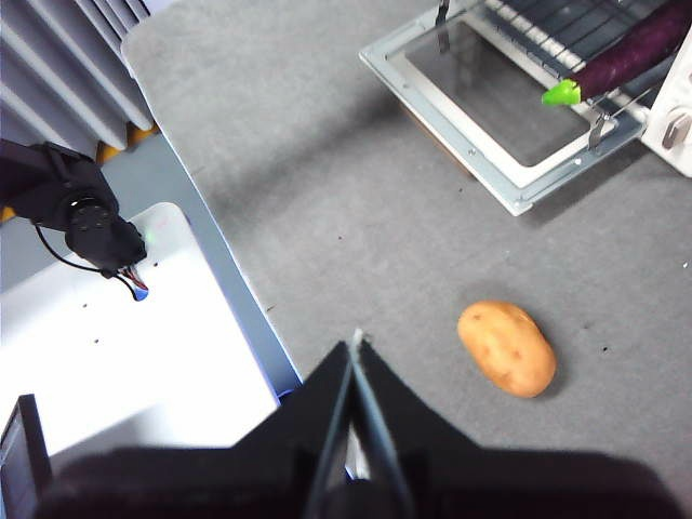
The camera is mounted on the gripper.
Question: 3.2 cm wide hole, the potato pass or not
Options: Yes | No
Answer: No

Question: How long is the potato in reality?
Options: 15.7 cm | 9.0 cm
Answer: 9.0 cm

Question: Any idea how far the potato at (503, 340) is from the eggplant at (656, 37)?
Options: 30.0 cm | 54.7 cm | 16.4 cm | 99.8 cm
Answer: 30.0 cm

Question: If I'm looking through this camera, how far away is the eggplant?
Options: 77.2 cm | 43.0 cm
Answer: 43.0 cm

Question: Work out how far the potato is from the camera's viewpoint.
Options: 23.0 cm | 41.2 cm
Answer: 41.2 cm

